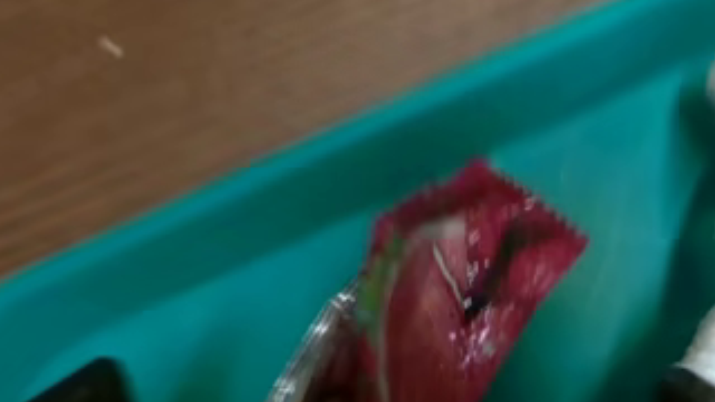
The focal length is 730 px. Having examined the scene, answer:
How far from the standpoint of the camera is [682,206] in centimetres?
13.9

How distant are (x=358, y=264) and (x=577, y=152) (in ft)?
0.16

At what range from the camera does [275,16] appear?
164 mm

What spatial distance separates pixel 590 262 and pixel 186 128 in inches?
3.56

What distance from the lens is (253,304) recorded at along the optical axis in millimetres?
151

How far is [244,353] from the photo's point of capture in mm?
150

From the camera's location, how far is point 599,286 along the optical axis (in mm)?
139

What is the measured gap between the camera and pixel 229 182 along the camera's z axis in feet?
0.47

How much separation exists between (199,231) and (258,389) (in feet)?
0.11

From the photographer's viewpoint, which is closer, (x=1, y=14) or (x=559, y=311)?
(x=559, y=311)

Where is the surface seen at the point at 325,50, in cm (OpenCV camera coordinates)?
(-0.7, -3.4, 16.1)

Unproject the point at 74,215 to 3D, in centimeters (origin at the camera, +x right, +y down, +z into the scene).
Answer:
(-6.1, 0.3, 16.2)

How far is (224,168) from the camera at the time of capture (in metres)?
0.16

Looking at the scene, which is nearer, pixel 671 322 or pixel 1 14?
pixel 671 322

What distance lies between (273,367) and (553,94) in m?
0.08

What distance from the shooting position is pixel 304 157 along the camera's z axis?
14.0cm

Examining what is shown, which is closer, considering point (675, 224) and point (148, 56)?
point (675, 224)

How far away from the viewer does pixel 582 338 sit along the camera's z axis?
13.8cm

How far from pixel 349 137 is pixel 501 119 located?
0.03 meters

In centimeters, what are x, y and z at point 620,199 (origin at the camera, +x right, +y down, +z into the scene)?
(5.2, 0.0, 14.1)

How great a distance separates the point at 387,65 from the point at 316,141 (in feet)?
0.09
